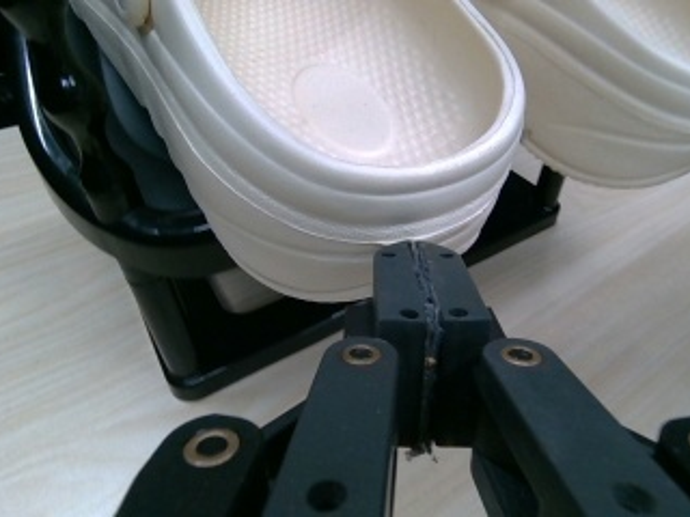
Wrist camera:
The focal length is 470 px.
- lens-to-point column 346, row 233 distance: 113 mm
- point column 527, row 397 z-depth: 61 mm
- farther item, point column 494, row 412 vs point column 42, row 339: point column 42, row 339
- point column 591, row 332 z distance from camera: 253 mm
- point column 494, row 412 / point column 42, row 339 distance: 268 mm
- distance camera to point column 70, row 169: 162 mm
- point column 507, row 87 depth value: 147 mm
